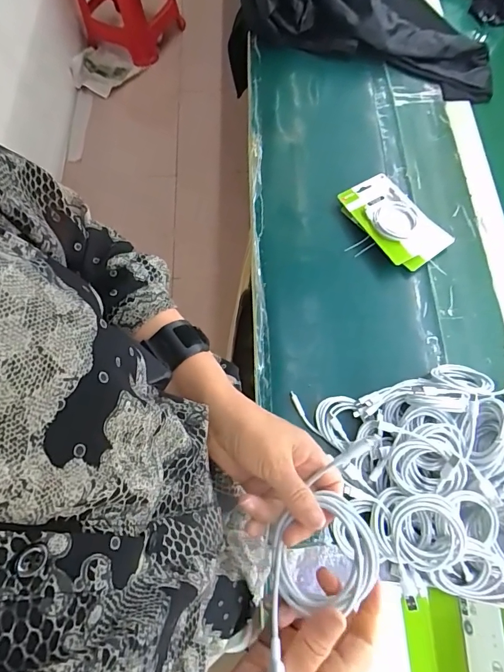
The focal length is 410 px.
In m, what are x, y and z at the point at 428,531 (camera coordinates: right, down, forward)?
(0.225, 0.248, 0.520)

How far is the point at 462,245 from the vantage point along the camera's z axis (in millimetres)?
710

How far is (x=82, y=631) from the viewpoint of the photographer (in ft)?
0.559

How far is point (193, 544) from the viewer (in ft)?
0.840

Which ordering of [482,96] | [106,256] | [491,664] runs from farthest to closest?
[482,96] > [491,664] > [106,256]

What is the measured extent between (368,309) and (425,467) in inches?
10.49

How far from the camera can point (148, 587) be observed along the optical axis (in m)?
0.222

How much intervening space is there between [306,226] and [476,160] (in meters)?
0.352

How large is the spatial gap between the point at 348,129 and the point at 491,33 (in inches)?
17.72

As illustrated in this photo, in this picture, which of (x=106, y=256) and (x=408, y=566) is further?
(x=408, y=566)

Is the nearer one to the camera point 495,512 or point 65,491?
point 65,491

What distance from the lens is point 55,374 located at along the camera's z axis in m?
0.170

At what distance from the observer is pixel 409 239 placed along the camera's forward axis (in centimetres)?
67.0

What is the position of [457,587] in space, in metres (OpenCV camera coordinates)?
(0.258, 0.316, 0.513)

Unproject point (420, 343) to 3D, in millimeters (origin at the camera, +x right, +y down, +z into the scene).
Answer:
(266, 12, 643)

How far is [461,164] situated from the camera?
77.0cm

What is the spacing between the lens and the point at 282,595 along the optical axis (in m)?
0.300

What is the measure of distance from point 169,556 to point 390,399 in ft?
1.422

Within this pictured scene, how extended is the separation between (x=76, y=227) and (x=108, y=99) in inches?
77.16

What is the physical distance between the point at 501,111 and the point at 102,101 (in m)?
1.719

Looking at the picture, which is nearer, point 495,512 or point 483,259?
point 495,512

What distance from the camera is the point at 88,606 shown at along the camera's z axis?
172 mm

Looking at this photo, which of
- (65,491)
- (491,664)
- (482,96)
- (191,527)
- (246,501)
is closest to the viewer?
(65,491)
